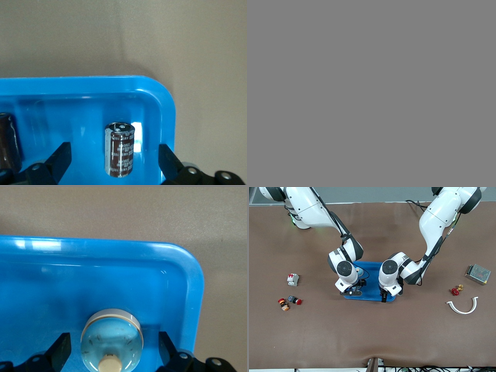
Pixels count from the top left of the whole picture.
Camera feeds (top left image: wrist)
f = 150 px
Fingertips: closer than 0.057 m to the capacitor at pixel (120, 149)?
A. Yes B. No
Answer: A
